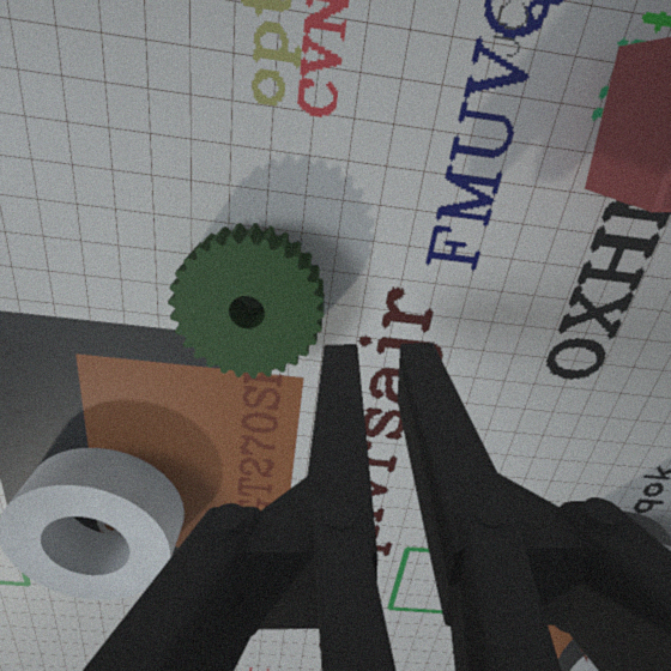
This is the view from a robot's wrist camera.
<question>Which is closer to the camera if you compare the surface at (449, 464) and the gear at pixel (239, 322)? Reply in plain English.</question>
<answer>Looking at the surface at (449, 464) and the gear at pixel (239, 322), what sits nearer the lens is the surface at (449, 464).</answer>
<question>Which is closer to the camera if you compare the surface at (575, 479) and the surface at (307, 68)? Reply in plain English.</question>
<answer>Looking at the surface at (575, 479) and the surface at (307, 68), what sits nearer the lens is the surface at (307, 68).</answer>
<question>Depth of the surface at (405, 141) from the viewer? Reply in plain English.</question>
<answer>The camera is separated from the surface at (405, 141) by 5.1 inches.</answer>
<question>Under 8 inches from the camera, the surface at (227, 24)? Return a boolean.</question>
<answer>True</answer>
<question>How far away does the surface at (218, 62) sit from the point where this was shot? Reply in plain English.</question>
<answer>The camera sees the surface at (218, 62) at a depth of 4.7 inches.</answer>
